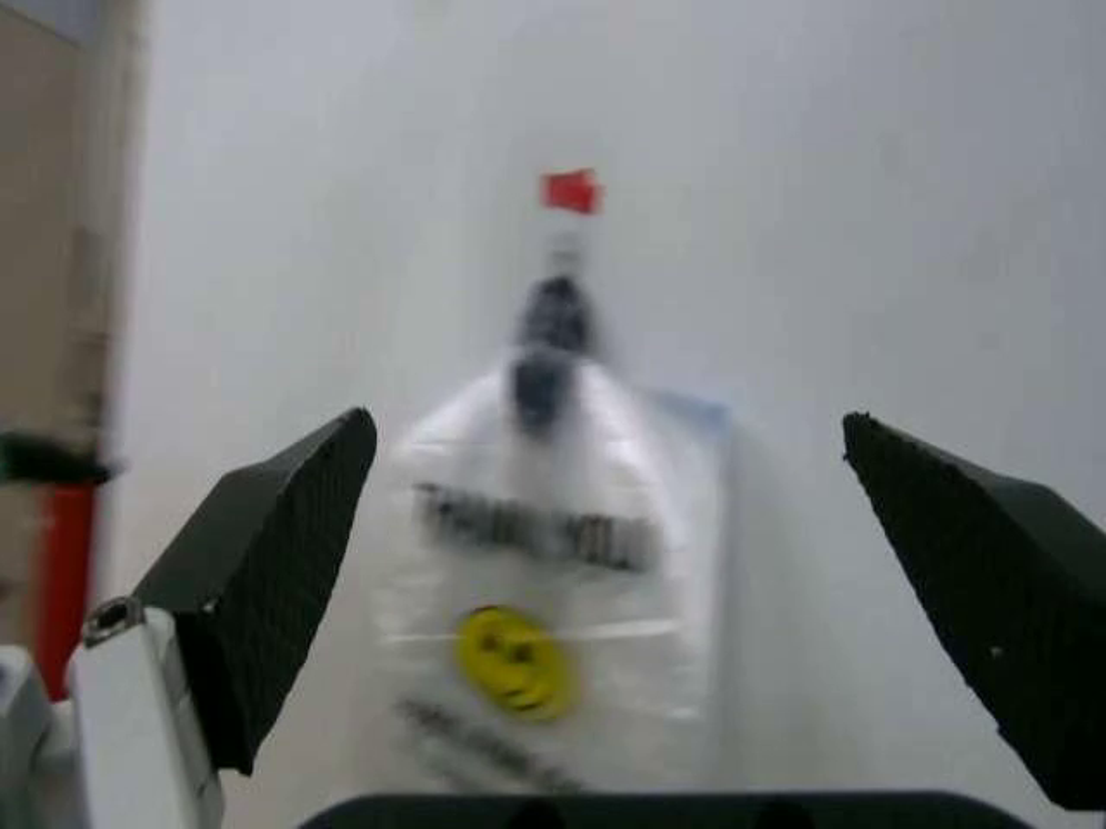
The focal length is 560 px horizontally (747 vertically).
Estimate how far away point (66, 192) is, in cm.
185.3
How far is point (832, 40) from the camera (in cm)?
42.9
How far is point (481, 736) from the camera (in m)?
0.471
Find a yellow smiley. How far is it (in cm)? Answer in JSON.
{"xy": [512, 660], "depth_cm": 46.9}
